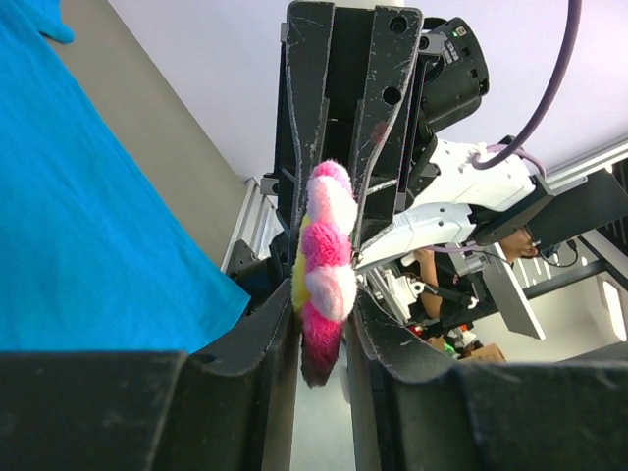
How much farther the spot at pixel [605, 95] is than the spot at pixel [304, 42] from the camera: 516 millimetres.
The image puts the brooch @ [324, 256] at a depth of 93 millimetres.
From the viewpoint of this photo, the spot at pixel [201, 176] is 598 millimetres away.
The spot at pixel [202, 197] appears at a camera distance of 572 millimetres.
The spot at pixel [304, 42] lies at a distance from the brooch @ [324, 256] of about 121 millimetres.
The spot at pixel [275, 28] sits 612 millimetres from the camera.
